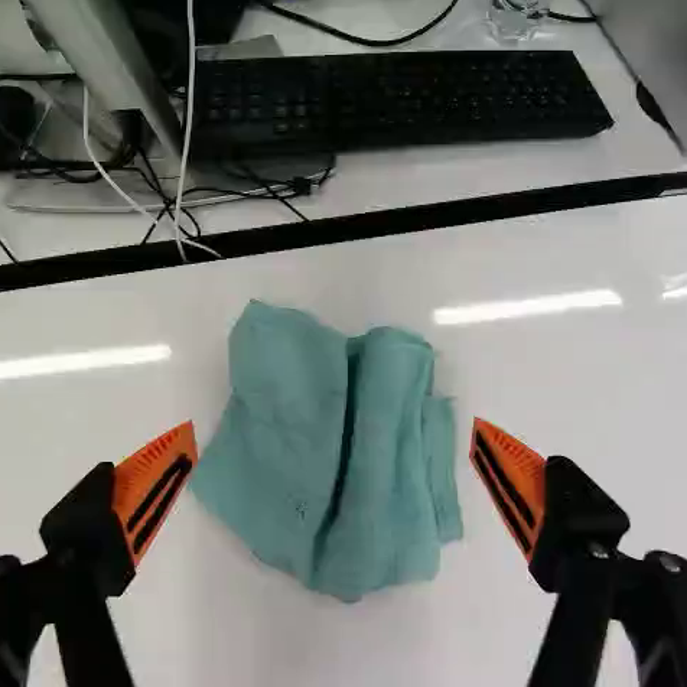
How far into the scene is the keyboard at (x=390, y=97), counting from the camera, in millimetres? 352
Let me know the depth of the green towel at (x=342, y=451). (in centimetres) 27.2
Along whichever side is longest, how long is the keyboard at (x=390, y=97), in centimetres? 42.4
